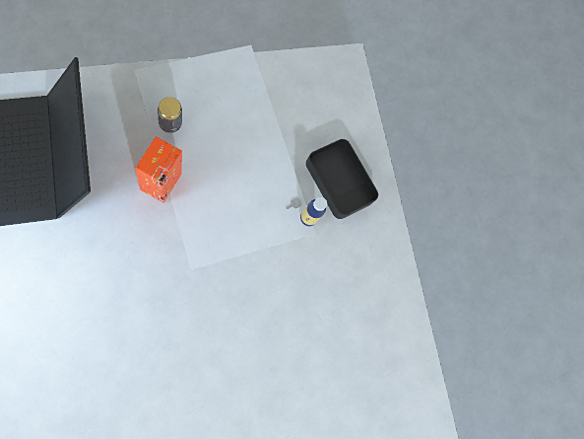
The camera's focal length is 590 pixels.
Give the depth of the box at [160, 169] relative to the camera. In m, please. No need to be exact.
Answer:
~1.3 metres.
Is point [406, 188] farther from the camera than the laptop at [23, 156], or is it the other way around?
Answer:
Point [406, 188].
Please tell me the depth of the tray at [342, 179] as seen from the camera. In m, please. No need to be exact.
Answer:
~1.6 metres.
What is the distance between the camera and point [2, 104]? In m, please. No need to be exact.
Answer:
~1.4 metres.
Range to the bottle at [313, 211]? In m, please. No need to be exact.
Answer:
~1.4 metres.
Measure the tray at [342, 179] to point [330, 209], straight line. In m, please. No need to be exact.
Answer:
~0.1 metres.
